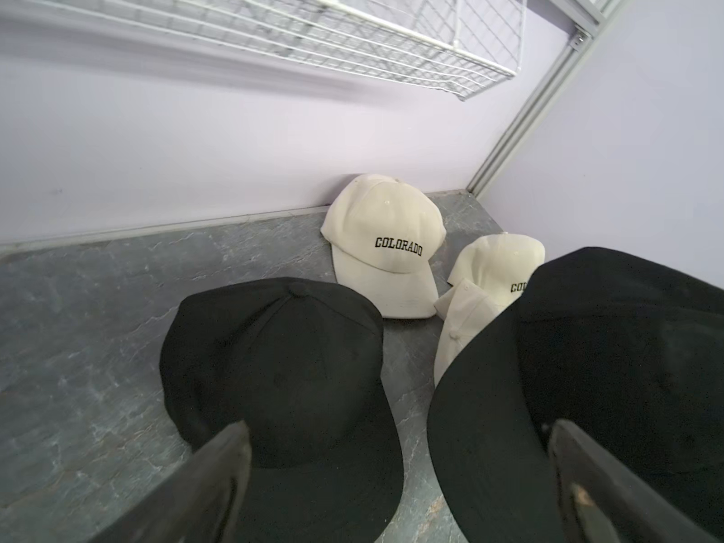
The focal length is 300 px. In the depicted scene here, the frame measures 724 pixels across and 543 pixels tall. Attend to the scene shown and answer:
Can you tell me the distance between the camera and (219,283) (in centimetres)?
38.6

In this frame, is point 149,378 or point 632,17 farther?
point 632,17

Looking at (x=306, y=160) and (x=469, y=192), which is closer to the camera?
(x=306, y=160)

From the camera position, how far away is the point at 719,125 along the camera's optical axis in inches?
17.19

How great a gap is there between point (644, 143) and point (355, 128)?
542 mm

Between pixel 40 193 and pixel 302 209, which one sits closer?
pixel 40 193

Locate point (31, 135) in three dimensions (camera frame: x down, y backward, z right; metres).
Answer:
(-0.114, -0.304, -0.292)

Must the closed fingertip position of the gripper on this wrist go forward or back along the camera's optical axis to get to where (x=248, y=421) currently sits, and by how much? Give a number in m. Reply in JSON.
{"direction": "forward", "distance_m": 0.151}

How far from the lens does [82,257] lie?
13.80 inches

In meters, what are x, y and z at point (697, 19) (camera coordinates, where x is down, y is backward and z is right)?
(-0.389, -0.440, 0.551)

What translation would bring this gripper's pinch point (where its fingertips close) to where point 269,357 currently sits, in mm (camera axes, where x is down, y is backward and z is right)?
(12, -147, -79)

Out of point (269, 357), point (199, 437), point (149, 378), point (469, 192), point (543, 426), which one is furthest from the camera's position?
point (469, 192)

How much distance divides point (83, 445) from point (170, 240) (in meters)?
0.209

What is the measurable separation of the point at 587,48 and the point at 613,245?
0.373m

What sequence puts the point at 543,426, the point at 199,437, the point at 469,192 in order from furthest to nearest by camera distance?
the point at 469,192 → the point at 199,437 → the point at 543,426

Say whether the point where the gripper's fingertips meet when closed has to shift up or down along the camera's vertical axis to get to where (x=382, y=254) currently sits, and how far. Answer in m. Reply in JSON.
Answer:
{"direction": "up", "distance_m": 0.073}

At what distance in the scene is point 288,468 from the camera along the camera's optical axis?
0.272 m

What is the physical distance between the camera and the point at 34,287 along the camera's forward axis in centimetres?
32.0

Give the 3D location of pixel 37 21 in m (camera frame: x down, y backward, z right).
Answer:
(-0.180, -0.261, -0.247)

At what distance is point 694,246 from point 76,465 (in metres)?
0.863

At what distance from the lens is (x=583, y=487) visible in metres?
0.067

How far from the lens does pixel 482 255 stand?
51.4 cm

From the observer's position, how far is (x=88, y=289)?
13.16 inches

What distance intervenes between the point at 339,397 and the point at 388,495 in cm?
10.6

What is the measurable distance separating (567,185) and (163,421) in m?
0.782

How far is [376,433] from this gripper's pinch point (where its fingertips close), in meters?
0.251

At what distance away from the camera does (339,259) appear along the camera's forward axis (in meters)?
0.462
